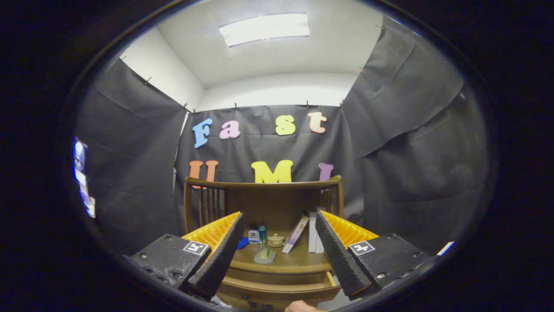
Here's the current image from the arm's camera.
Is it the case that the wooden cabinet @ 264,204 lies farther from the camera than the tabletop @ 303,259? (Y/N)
Y.
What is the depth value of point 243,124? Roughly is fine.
1.3 meters.
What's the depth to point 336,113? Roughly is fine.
1.4 meters.
